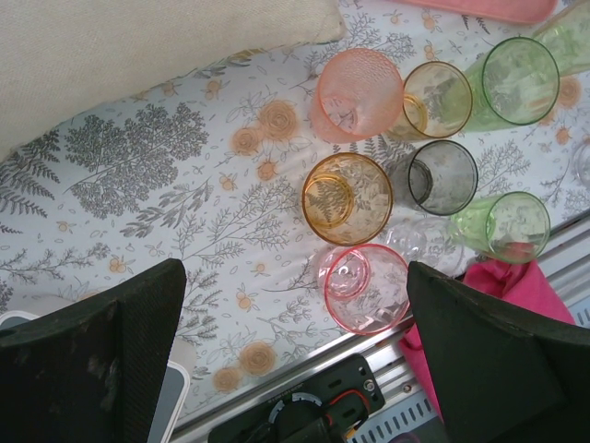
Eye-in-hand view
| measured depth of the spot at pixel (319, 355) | 41.7 cm |
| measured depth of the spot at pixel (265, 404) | 40.8 cm |
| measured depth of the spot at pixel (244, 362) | 40.5 cm |
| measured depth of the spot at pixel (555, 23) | 37.6 cm |
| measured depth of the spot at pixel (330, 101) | 40.5 cm |
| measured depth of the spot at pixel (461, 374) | 9.9 cm |
